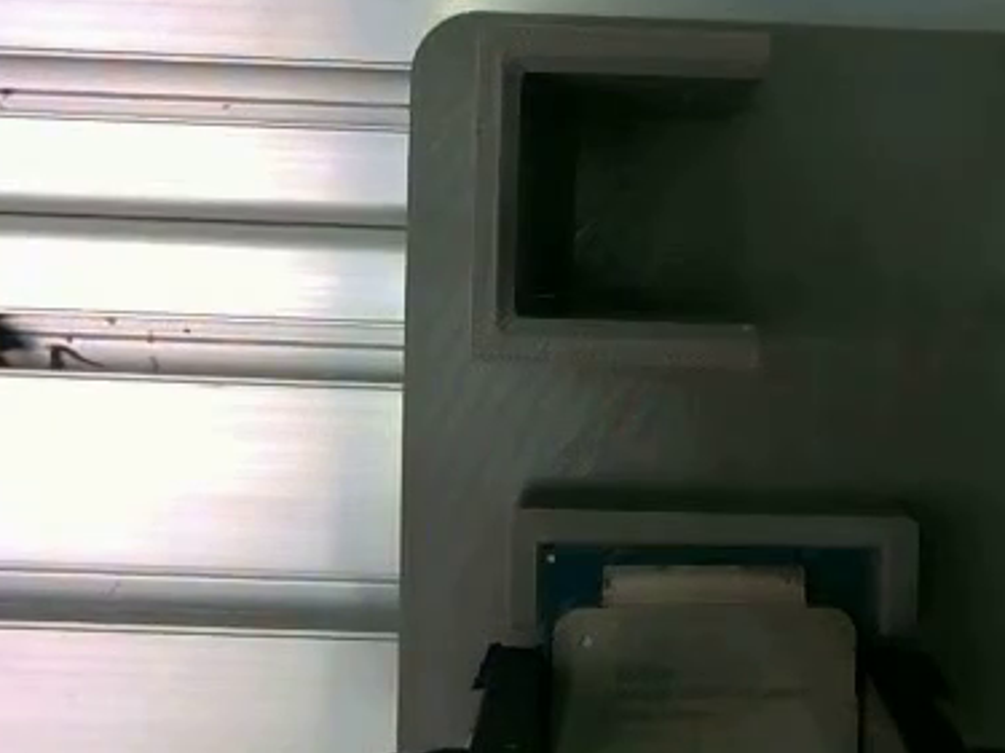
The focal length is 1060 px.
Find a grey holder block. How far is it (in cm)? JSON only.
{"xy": [590, 250], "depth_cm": 15.8}
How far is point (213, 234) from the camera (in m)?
0.16
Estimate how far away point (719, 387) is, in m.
0.16
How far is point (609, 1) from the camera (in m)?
0.16
